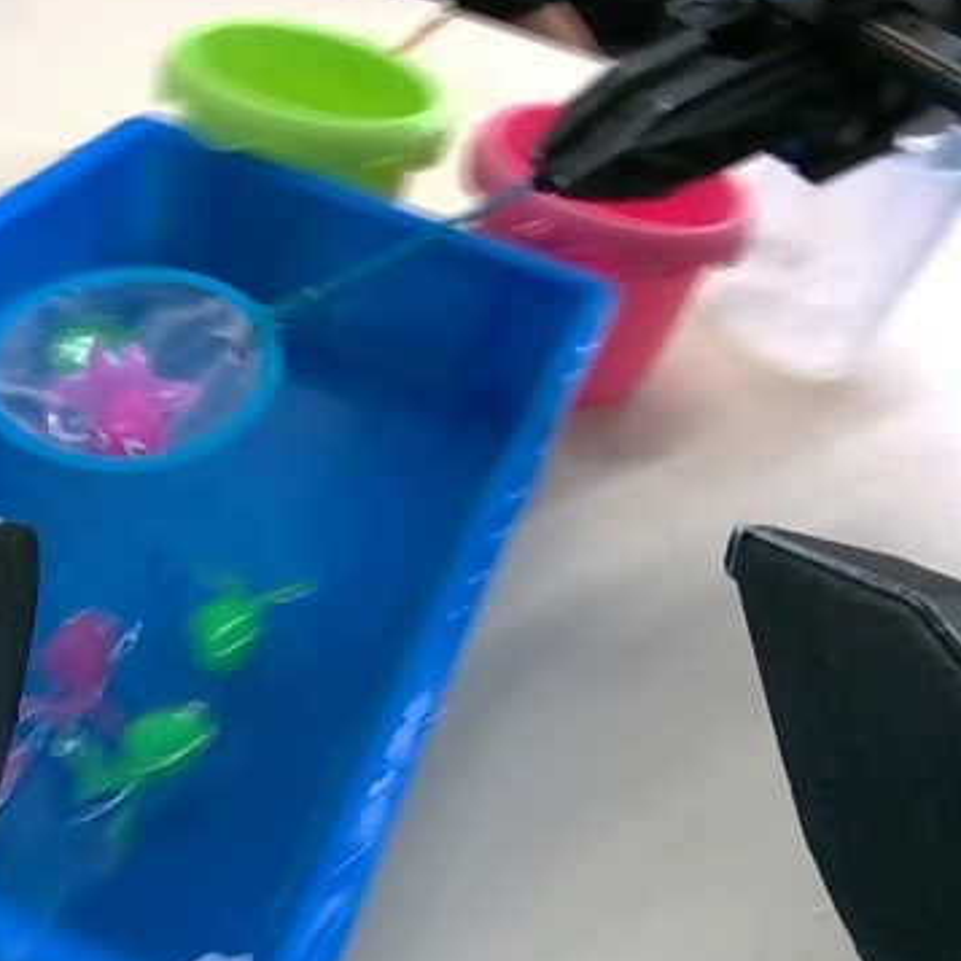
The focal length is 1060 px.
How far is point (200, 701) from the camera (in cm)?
25.7
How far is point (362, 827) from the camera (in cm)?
19.6
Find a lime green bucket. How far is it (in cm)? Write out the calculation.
Location: (327, 122)
Edges: (168, 56), (446, 140)
Size in the image = √((446 - 168)² + (140 - 56)²) = 290 px
Physical size ≈ 10.6 cm
Depth = focal length · physical size / size in the image = 1060 · 10.6 / 290 = 38.7 cm
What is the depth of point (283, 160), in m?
0.380
